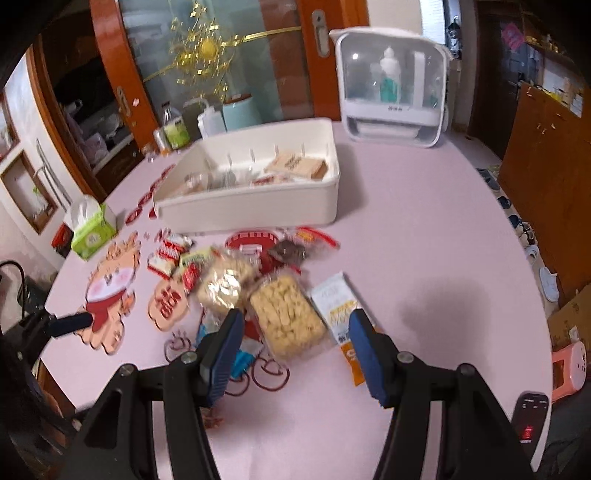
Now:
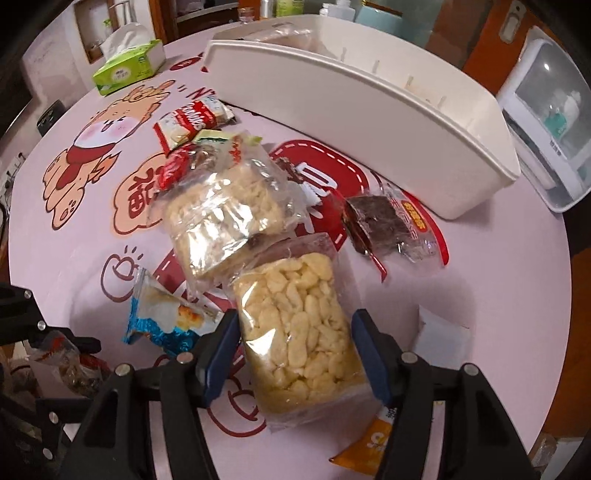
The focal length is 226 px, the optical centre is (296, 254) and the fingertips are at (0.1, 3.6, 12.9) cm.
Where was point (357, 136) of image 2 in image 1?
[257, 217]
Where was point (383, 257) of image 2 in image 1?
[301, 265]
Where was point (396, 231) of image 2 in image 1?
[297, 250]
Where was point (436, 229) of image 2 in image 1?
[322, 234]
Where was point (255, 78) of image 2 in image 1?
[192, 215]
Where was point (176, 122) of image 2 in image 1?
[162, 258]
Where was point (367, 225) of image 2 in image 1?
[280, 257]
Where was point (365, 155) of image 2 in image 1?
[267, 223]
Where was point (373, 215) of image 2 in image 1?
[282, 250]
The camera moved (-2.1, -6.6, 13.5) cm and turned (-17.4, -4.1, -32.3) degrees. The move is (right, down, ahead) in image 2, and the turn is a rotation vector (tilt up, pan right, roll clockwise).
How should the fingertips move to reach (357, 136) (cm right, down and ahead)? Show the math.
Same point in image 1: (257, 217)
Lens distortion: too large to triangulate
Estimated depth: about 15.8 cm
Right of the camera: about 4.9 cm
Down from the camera: about -9.4 cm
From the fingertips = (right, down, depth) - fingertips = (4.9, -9.4, 15.8) - (0.1, 3.6, 12.9) = (4.8, -13.0, 2.9) cm
Between the fingers? no
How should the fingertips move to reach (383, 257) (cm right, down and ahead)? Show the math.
Same point in image 1: (301, 265)
Lens distortion: too large to triangulate
Estimated depth: about 15.5 cm
Right of the camera: about 6.3 cm
Down from the camera: about 0.2 cm
From the fingertips = (right, down, depth) - fingertips = (6.3, 0.2, 15.5) - (0.1, 3.6, 12.9) = (6.2, -3.4, 2.6) cm
Between the fingers? no
